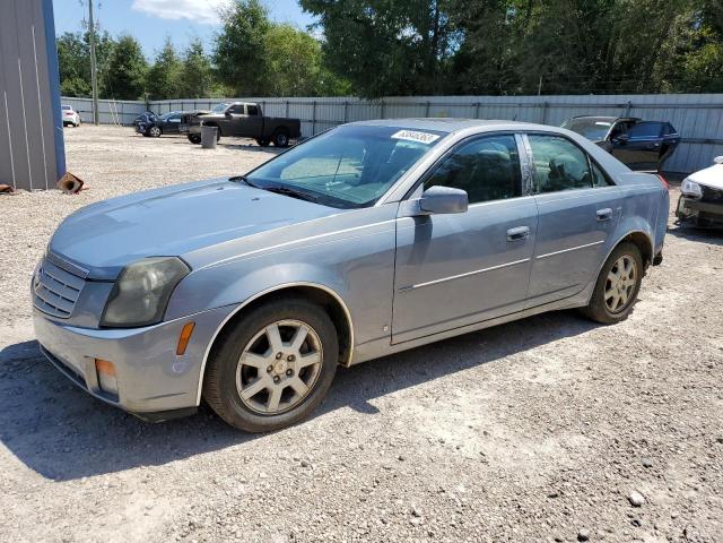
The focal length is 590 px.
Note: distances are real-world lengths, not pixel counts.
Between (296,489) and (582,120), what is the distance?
14.2 metres

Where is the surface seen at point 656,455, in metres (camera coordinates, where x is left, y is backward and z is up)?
(-1.55, -3.09, -0.96)

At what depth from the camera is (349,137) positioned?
429 centimetres

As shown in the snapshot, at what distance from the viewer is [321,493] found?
2.66 meters

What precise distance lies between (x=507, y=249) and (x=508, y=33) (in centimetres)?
2496

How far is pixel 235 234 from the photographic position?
298cm

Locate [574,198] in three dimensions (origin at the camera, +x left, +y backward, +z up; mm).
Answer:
(-1571, -4352, 538)

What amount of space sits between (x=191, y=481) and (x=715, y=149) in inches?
732

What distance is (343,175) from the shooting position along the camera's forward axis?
3941 millimetres

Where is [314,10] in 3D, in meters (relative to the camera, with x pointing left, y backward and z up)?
(2.21, -27.77, 12.26)

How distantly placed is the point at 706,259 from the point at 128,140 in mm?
24985

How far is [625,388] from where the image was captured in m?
3.82

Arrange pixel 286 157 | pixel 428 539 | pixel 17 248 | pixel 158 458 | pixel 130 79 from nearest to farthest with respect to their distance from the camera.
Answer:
pixel 428 539, pixel 158 458, pixel 286 157, pixel 17 248, pixel 130 79

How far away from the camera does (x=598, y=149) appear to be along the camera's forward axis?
191 inches

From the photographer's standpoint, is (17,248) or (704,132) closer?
(17,248)

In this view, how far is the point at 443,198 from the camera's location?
334 cm

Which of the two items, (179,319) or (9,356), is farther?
(9,356)

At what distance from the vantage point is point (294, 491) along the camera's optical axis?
267cm

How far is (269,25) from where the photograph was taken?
163 feet

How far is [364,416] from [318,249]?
3.31 ft

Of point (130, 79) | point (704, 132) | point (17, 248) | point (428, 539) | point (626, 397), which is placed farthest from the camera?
point (130, 79)

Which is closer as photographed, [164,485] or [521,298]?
[164,485]

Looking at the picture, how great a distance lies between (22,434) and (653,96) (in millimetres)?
19685
